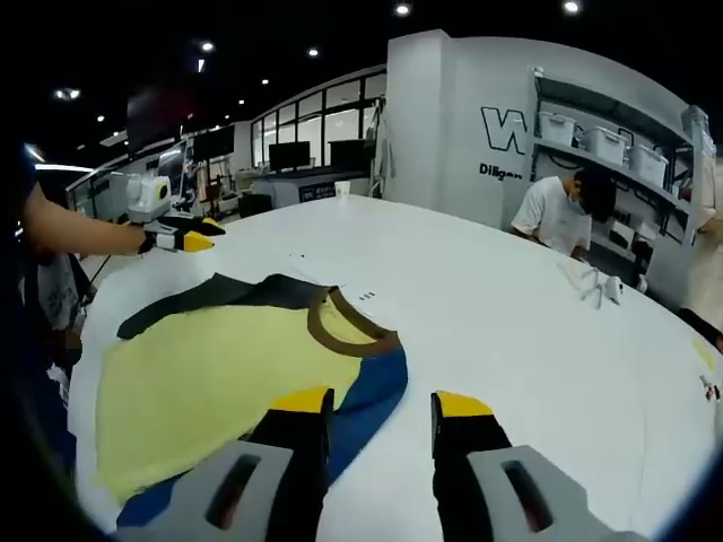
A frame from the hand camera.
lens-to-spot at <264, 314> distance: 314 mm
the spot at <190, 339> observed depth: 253 mm
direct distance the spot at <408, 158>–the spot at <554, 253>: 2131 mm
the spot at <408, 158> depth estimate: 2317 mm
